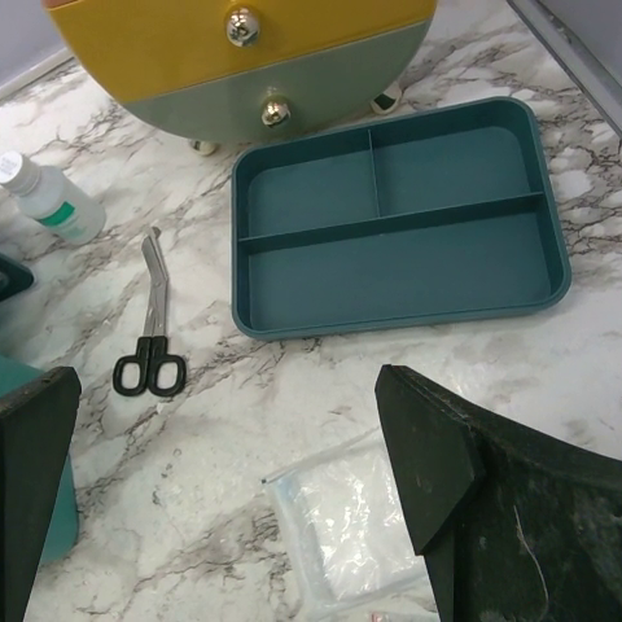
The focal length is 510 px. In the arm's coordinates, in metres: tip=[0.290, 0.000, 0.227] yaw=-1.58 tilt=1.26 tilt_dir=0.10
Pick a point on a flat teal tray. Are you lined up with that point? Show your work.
Flat teal tray: pixel (390, 266)
Going straight down, the gripper lands at: (343, 447)
Gap right in the image ≈ 0.044 m
Gap up in the image ≈ 0.123 m
Image right, in the arm's axes = (cos(yaw), sin(yaw)) = (cos(-1.58), sin(-1.58)) = (-0.009, -1.000)
Image up, in the arm's axes = (-sin(yaw), cos(yaw)) = (1.000, -0.009)
Move = gap right * image right + gap up * image up = 0.044 * (-0.009, -1.000) + 0.123 * (1.000, -0.009) = (0.123, -0.045) m
New position = tip + move = (0.290, 0.000) + (0.123, -0.045) = (0.413, -0.045) m
Distance to move = sqrt(0.123^2 + (-0.045)^2) = 0.131 m
Lined up (within 0.02 m)? 0.131 >= 0.02, so no
